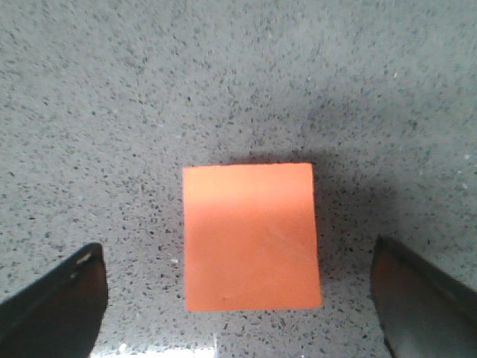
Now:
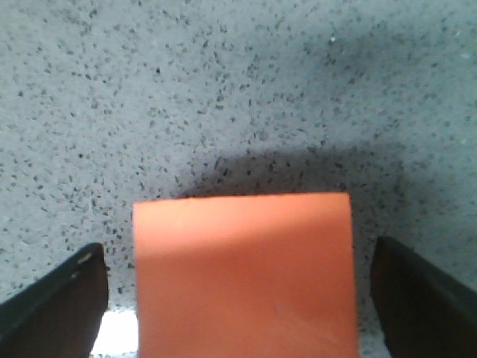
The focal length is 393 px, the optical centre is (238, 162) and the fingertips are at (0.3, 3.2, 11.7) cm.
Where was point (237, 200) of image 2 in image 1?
[244, 167]
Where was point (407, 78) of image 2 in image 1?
[361, 105]
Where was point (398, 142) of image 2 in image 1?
[355, 147]
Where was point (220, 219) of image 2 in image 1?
[235, 178]
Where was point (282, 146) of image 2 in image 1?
[274, 150]
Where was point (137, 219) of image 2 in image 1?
[185, 178]
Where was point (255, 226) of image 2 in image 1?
[255, 182]
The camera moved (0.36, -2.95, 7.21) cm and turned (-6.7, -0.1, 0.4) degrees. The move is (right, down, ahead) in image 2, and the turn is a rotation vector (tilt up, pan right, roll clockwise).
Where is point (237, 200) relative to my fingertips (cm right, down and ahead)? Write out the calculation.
Match in image 1: (244, 167)
Lens distortion: small
With the camera's turn undone = (244, 167) rotated by (6.7, 0.1, -0.4) degrees = (245, 121)
Shift in y = 121 − 200 = -79 px
Pixels from centre = 121 − 162 = -41 px
Depth = (focal length × move down − pixels from centre × move ahead) ÷ shift = (393 × (-2.95) − (-41) × 7.21) ÷ (-79) = (-1159.35 − (-295.61)) ÷ (-79) = -863.74 ÷ (-79) = 10.9 cm
Right of the camera = (x − centre x) × depth ÷ focal length = (237 − 238) × 10.9 ÷ 393 = 0.0 cm
Down from the camera = (y − centre y) × depth ÷ focal length = (200 − 162) × 10.9 ÷ 393 = 1.1 cm
From the fingertips = (right, down, depth) − fingertips = (0.0, 1.1, 10.9) − (0.3, 3.2, 11.7) = (-0.3, -2.1, -0.8) cm
Between the fingers? no
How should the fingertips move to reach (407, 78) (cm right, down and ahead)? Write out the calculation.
Match in image 1: (361, 105)
Lens distortion: small
With the camera's turn undone = (361, 105) rotated by (6.7, 0.1, -0.4) degrees = (364, 56)
Shift in x = 364 − 407 = -43 px
Pixels from centre = 364 − 238 = 126 px
Depth = (focal length × move right − pixels from centre × move ahead) ÷ shift = (393 × 0.36 − 126 × 7.21) ÷ (-43) = (141.48 − 908.46) ÷ (-43) = -766.98 ÷ (-43) = 17.8 cm
Right of the camera = (x − centre x) × depth ÷ focal length = (407 − 238) × 17.8 ÷ 393 = 7.7 cm
Down from the camera = (y − centre y) × depth ÷ focal length = (78 − 162) × 17.8 ÷ 393 = -3.8 cm
From the fingertips = (right, down, depth) − fingertips = (7.7, -3.8, 17.8) − (0.3, 3.2, 11.7) = (7.4, -7.0, 6.1) cm
Between the fingers? no
